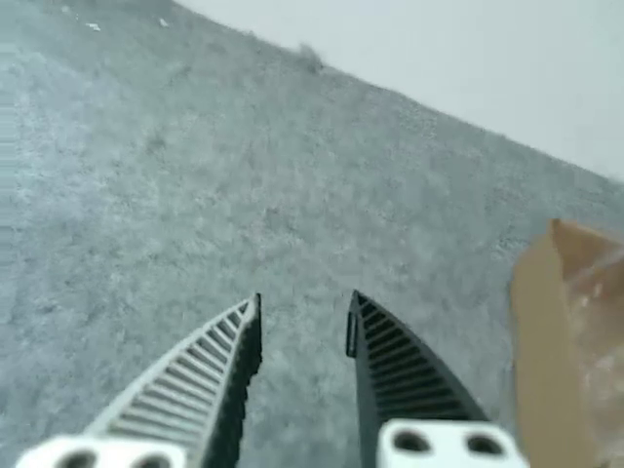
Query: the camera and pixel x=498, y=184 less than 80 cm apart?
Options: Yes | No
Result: Yes
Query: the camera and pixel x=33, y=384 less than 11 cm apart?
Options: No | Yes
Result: No
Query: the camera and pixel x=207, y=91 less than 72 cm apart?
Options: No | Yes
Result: Yes
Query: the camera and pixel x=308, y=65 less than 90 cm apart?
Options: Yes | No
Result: Yes
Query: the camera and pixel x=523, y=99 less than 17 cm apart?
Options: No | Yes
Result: No
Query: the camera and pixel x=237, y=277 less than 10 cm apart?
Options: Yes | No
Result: No
